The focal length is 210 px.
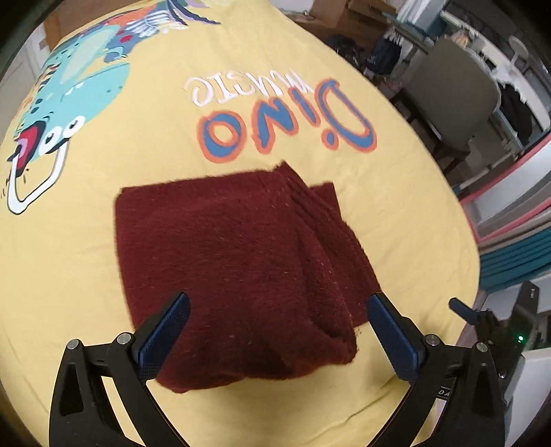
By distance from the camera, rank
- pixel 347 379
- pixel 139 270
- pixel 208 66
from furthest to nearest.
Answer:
pixel 208 66
pixel 347 379
pixel 139 270

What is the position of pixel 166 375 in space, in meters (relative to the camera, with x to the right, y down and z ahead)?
(-0.109, 0.140, 0.150)

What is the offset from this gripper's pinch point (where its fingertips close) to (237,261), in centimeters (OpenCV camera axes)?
(-3.8, -0.8, 6.3)

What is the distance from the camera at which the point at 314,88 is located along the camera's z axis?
0.399m

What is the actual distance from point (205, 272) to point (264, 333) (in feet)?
0.254

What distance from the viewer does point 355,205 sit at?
311mm

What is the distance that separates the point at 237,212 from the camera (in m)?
0.210

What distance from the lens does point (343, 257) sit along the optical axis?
0.822ft

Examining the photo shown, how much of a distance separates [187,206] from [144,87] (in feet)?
1.167

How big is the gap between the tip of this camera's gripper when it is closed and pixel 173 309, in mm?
65

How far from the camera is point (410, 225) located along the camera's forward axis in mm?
329

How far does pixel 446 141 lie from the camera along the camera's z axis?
68.2 cm

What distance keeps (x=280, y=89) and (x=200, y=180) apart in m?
0.294

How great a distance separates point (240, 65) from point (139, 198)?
1.320 ft

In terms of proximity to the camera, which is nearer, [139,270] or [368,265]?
[139,270]

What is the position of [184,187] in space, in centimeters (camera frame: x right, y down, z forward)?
(-10.8, -5.1, 22.4)

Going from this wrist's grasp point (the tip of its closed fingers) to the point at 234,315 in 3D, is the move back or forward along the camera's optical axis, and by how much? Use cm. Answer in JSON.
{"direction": "forward", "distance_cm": 4.6}

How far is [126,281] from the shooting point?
0.180 metres

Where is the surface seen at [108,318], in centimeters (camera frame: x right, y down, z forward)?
(-21.5, 10.9, 18.7)

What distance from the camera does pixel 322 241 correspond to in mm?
248

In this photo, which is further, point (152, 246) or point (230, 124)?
point (230, 124)

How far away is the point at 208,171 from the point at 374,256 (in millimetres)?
269

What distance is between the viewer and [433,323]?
0.945 feet

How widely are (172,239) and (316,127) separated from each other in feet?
0.991

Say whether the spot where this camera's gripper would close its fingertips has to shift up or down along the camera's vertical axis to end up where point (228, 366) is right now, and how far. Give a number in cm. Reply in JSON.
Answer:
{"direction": "down", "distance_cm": 8.9}

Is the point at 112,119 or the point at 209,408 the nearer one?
the point at 209,408

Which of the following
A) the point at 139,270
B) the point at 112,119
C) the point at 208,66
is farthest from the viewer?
the point at 208,66
